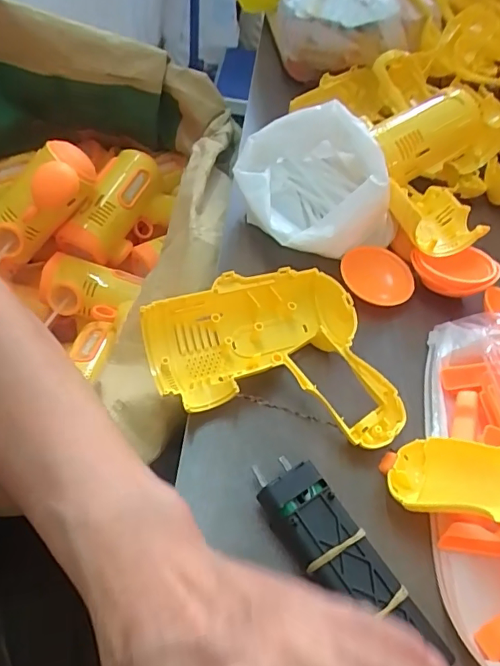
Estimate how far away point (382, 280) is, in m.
0.365
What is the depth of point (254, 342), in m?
0.287
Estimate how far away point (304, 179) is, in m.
0.357
